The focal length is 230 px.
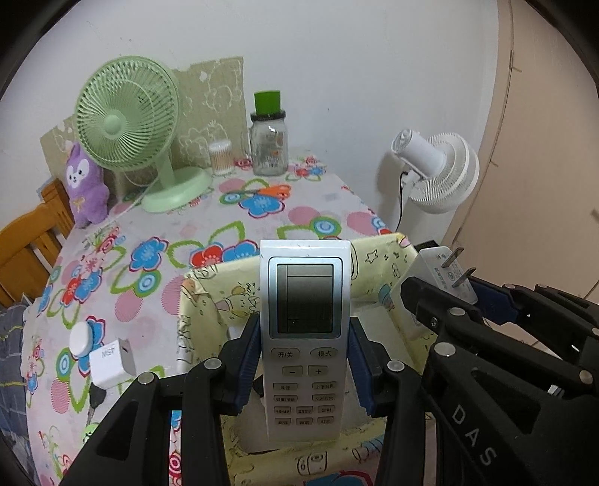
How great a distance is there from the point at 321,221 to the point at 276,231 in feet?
0.240

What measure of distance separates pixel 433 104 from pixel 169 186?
34.61 inches

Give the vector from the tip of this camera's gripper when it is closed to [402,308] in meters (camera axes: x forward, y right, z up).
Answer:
(0.004, 0.064, 0.005)

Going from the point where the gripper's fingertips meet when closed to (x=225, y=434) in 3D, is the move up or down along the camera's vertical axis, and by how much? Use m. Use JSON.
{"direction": "down", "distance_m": 0.090}

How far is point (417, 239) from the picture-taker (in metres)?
1.228

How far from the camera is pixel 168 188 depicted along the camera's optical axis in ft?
1.353

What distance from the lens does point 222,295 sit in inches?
7.32

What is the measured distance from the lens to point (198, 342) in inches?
5.64

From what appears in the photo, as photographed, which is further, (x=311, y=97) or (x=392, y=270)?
(x=311, y=97)

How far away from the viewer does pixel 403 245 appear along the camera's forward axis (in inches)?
7.58

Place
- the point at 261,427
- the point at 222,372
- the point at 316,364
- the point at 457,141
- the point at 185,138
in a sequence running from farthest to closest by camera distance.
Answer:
the point at 457,141, the point at 185,138, the point at 261,427, the point at 316,364, the point at 222,372

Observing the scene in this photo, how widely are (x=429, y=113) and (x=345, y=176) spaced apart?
42.5 cm

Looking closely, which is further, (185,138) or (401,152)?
(401,152)

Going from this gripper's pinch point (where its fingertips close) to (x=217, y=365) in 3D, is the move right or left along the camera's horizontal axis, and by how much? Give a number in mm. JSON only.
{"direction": "left", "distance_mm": 30}

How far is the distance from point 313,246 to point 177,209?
1.294 feet

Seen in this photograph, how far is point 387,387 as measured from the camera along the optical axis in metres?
0.068

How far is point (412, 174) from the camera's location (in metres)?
0.595

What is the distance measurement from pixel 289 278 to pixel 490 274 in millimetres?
1256

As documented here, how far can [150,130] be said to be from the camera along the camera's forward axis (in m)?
0.253

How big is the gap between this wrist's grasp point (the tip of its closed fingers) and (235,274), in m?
0.071

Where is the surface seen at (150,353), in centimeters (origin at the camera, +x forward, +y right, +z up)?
(20.7, -17.5, -10.6)

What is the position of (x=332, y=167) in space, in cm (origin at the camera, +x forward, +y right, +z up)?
(67.4, 9.6, 29.5)

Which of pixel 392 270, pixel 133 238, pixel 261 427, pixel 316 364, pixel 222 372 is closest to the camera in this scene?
pixel 222 372

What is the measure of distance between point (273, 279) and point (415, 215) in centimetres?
114.8

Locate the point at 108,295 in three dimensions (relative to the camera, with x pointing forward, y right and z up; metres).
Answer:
(0.255, -0.295, -0.052)

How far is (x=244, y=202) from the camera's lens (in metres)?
0.404

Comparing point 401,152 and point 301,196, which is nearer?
point 301,196
